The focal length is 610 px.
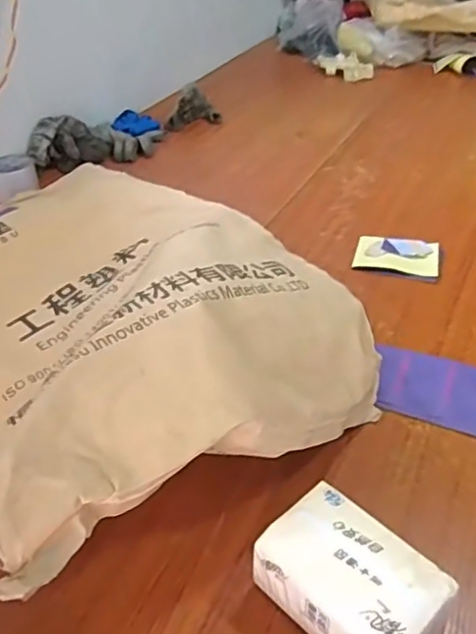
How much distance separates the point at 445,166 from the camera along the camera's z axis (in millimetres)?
1140

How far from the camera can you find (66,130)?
1142mm

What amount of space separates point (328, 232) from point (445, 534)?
54.5cm

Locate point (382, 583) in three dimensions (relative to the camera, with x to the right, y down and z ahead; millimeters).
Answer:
(103, 192, 439)

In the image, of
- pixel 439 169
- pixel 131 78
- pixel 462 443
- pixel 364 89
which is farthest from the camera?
pixel 364 89

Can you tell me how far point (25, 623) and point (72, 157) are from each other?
2.929ft

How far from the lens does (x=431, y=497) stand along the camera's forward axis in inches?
23.06

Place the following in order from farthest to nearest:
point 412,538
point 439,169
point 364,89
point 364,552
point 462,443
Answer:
1. point 364,89
2. point 439,169
3. point 462,443
4. point 412,538
5. point 364,552

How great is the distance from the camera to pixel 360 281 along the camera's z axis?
879mm

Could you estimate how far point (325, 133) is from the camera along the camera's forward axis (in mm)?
1303

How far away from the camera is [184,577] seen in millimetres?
523

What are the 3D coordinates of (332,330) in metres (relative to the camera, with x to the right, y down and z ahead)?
(0.098, 0.014, 0.633)

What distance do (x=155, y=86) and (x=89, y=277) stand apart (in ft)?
2.925

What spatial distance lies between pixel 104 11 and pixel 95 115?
0.205 meters

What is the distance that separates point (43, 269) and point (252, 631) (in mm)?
520

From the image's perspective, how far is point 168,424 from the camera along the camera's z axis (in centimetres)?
46.1

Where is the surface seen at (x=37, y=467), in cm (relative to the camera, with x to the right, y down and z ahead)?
(-14.0, 10.5, 42.2)

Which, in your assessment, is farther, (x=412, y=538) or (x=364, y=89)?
(x=364, y=89)

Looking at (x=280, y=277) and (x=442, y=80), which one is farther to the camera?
(x=442, y=80)

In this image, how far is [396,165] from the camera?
3.758 feet

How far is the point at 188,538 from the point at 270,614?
9.9cm

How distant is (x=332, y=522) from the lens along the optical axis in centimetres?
47.8

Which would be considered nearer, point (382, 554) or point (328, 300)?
point (382, 554)
